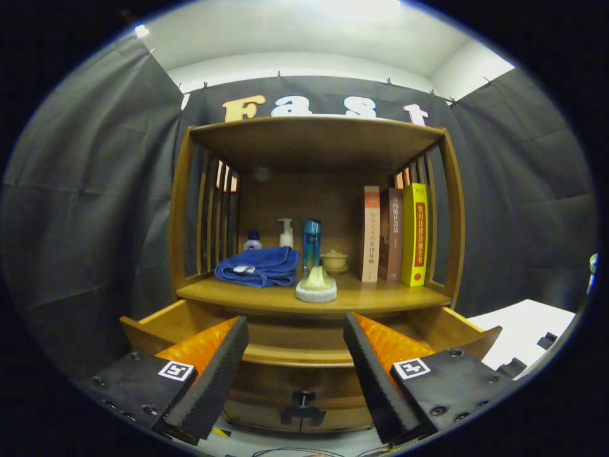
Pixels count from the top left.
<question>need distance the shelf roof located at <313, 132> to the folded blue towel located at <258, 266>
Give it in m.</question>
<answer>0.386 m</answer>
<question>Which is at less depth: the tall blue bottle located at <311, 245> or pixel <271, 318>?</question>
<answer>pixel <271, 318></answer>
<question>How far back from the lens is the small lidded cup located at <335, 259>? Give it in m.</question>
<answer>0.625 m</answer>
